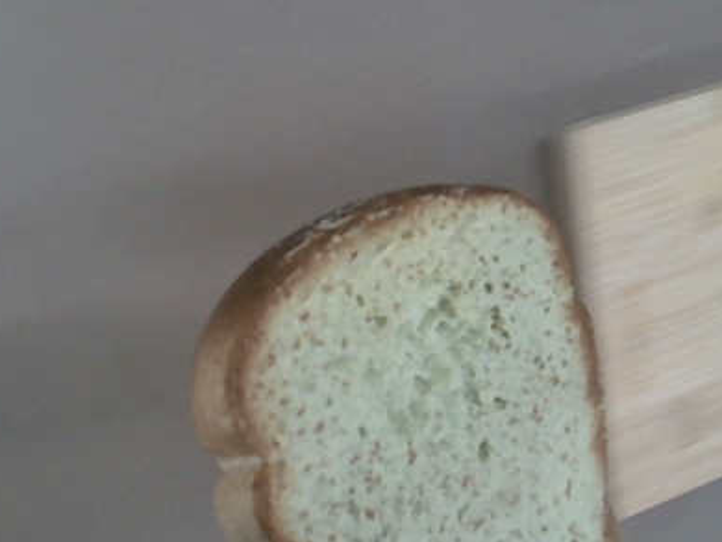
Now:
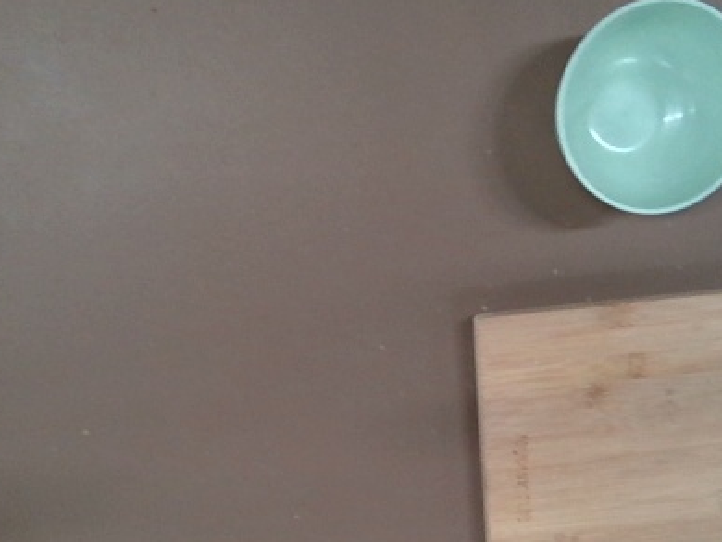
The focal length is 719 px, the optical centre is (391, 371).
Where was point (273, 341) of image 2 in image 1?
[296, 213]
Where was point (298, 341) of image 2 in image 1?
[333, 207]
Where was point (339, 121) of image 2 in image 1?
out of view
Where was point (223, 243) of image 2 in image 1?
[197, 67]
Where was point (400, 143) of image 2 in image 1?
out of view
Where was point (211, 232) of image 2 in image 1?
[176, 51]
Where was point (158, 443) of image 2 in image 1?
[150, 401]
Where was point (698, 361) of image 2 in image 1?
out of view
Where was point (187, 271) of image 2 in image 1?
[148, 122]
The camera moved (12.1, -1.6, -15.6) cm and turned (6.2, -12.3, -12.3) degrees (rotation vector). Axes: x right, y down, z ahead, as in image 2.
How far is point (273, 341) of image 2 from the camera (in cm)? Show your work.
Match in image 1: (296, 213)
Lens distortion: small
Corrected for the turn = (296, 213) rotated by (-6.2, 12.3, 12.3) degrees = (477, 293)
Disparity in x = 477 − 273 = 204 px
Pixels from centre = 477 − 391 = 86 px
Depth = (focal length × move right − pixels from centre × move ahead) / disparity = (719 × 12.1 − 86 × (-15.6)) / 204 = (8699.9 − (-1341.6)) / 204 = 10041.5 / 204 = 49.2 cm
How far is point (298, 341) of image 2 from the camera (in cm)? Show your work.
Match in image 1: (333, 207)
Lens distortion: small
Corrected for the turn = (333, 207) rotated by (-6.2, 12.3, 12.3) degrees = (515, 294)
Disparity in x = 515 − 298 = 217 px
Pixels from centre = 515 − 391 = 124 px
Depth = (focal length × move right − pixels from centre × move ahead) / disparity = (719 × 12.1 − 124 × (-15.6)) / 217 = (8699.9 − (-1934.4)) / 217 = 10634.3 / 217 = 49.0 cm
